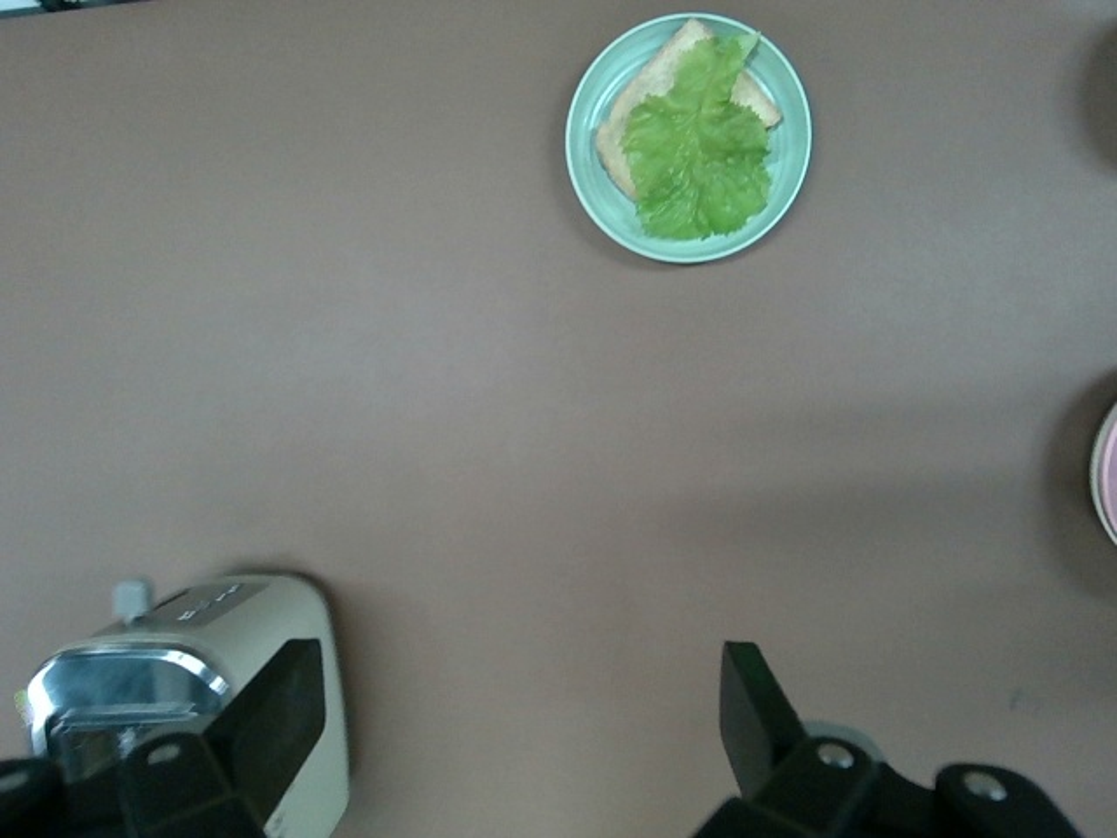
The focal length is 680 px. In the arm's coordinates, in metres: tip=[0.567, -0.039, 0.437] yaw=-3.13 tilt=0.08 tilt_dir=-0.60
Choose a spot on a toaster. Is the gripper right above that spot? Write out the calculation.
Toaster: pixel (177, 671)
Where the gripper would land: (585, 475)
Gap right in the picture ≈ -0.274 m
Gap up in the picture ≈ -0.110 m
Picture right, in the arm's axes = (cos(yaw), sin(yaw)) = (cos(-3.13), sin(-3.13)) = (-1.000, -0.012)
Picture up, in the arm's axes = (-sin(yaw), cos(yaw)) = (0.012, -1.000)
Move = gap right × picture right + gap up × picture up = -0.274 × (-1.000, -0.012) + (-0.110) × (0.012, -1.000) = (0.273, 0.113) m
New position = tip + move = (0.567, -0.039) + (0.273, 0.113) = (0.840, 0.074) m
Length of the move = √(0.273² + 0.113²) = 0.295 m
Lined up (within 0.02 m)? 0.295 ≥ 0.02, so no
